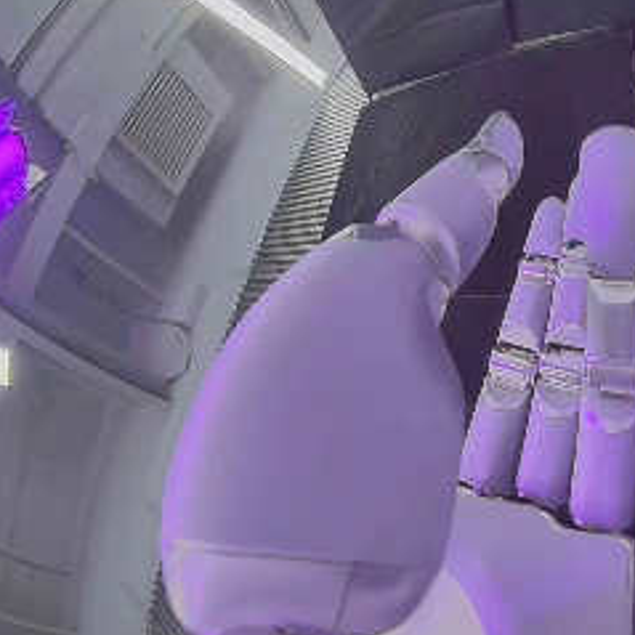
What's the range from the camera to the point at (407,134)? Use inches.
43.8 in
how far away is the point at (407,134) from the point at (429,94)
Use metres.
0.167 m
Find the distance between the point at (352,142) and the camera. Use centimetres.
133.1 cm
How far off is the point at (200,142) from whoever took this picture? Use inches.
68.2 in
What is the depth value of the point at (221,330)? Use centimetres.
142.1 cm
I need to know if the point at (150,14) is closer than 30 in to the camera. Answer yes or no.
no
